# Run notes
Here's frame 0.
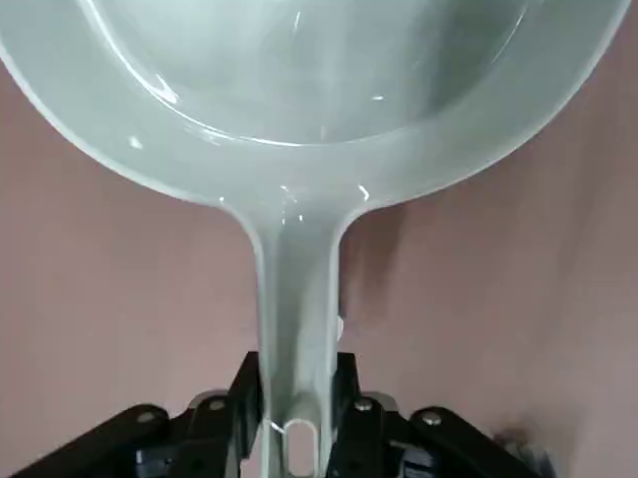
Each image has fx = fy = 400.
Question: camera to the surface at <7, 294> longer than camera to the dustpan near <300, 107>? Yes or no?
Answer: yes

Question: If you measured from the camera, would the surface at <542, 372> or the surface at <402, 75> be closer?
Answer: the surface at <402, 75>

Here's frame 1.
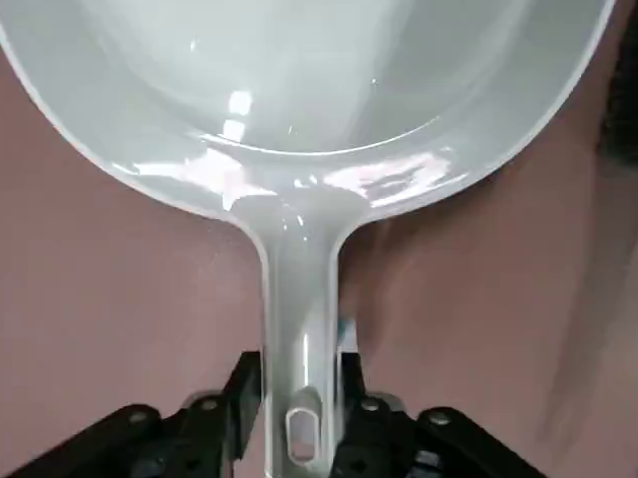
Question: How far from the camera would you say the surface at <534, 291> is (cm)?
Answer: 21.4 cm

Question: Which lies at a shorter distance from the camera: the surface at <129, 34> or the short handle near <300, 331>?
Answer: the short handle near <300, 331>

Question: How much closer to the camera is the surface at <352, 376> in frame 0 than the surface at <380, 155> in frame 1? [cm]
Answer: 3.4 cm

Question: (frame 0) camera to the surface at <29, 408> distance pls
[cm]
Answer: 26.4 cm

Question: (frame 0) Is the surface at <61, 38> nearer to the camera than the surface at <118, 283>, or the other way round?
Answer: the surface at <61, 38>

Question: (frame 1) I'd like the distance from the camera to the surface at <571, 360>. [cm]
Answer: 22.7 cm

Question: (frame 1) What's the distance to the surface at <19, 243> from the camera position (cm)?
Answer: 21.7 cm

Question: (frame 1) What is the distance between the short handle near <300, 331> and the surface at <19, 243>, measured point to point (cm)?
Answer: 17.9 cm

